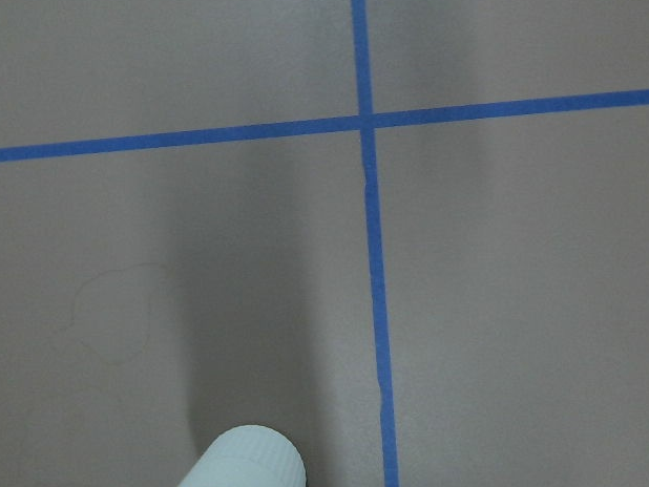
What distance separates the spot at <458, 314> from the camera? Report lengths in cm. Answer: 34 cm.
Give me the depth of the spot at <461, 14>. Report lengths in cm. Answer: 34 cm.
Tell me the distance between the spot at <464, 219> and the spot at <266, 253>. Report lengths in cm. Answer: 14 cm.
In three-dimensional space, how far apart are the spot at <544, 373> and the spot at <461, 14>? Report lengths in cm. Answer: 26 cm.
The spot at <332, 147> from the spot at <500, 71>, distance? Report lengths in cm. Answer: 13 cm.
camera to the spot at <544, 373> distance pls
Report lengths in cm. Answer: 34 cm.
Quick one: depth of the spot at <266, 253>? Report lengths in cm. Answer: 35 cm.
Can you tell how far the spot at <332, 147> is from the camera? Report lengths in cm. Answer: 35 cm.
